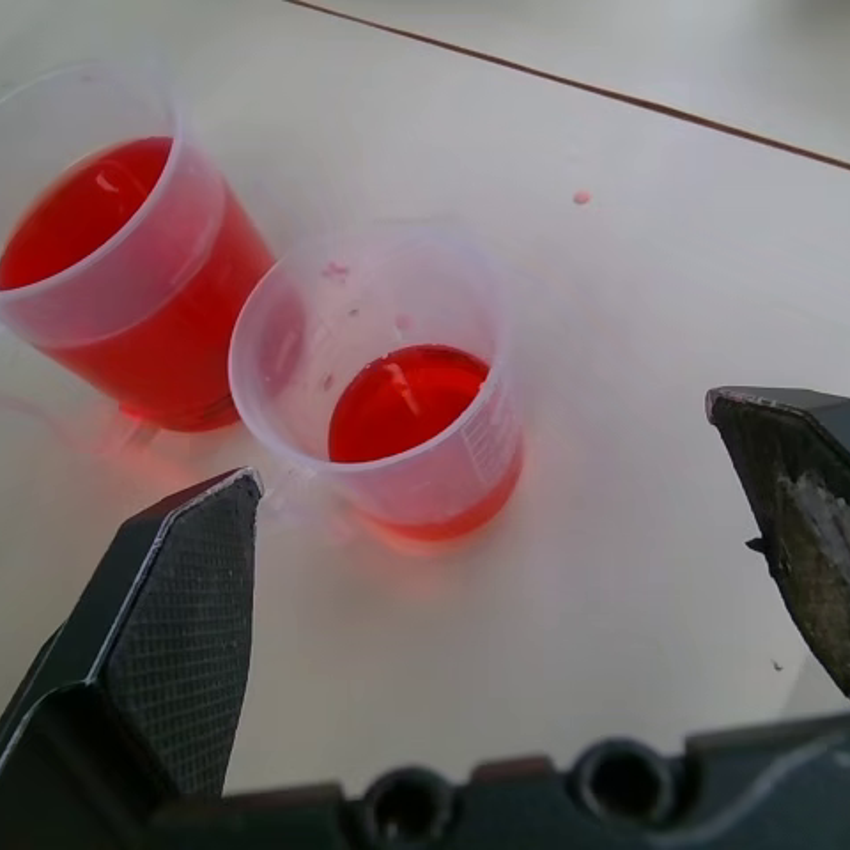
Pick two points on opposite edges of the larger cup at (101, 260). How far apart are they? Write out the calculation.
Real span ≈ 8.7 cm
Edge pixels: (43, 352), (187, 128)
Span in pixels = √((187 − 43)² + (352 − 128)²) = 266 px
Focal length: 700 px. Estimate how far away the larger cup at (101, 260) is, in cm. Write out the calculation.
Distance = focal length × real span ÷ span in pixels = 700 × 8.7 ÷ 266 = 22.9 cm
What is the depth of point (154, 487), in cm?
27.5
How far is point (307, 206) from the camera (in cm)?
31.7
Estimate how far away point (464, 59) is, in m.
0.34
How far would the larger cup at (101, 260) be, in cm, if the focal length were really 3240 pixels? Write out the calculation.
Distance = focal length × real span ÷ span in pixels = 3240 × 8.7 ÷ 266 = 106.0 cm
